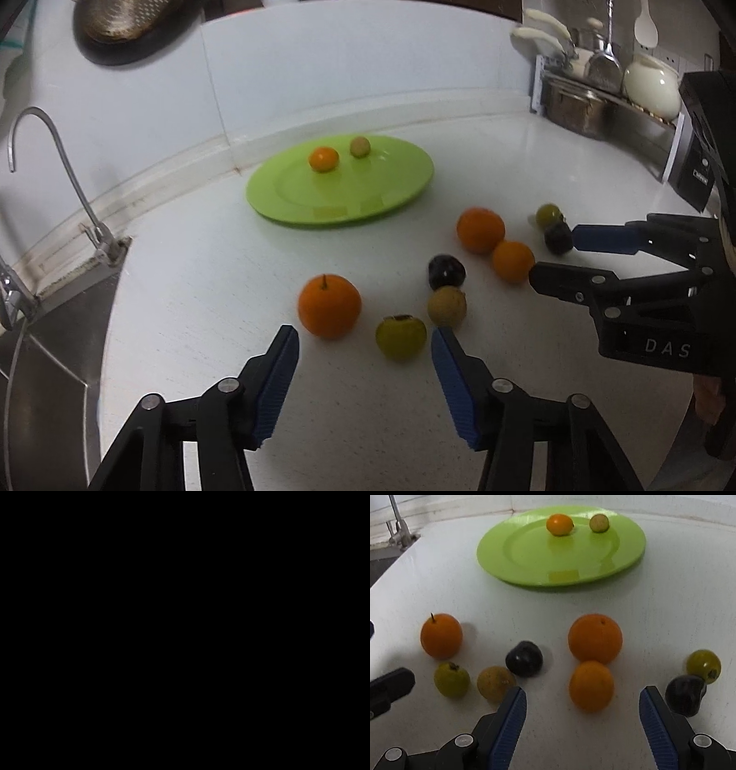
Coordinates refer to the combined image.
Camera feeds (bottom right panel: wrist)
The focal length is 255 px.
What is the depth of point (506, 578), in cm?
25.4
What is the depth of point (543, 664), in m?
0.200
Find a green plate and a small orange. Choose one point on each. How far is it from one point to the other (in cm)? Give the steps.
Green plate: pixel (513, 554), depth ≈ 31.2 cm
Small orange: pixel (591, 684), depth ≈ 15.8 cm
Gap in the image plane ≈ 15.9 cm
Depth gap = 31.2 - 15.8 = 15.4 cm
Distance = sqrt(gap in the image plane^2 + depth gap^2) = sqrt(15.9^2 + 15.4^2) = 22.1 cm
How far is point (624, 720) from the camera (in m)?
0.166
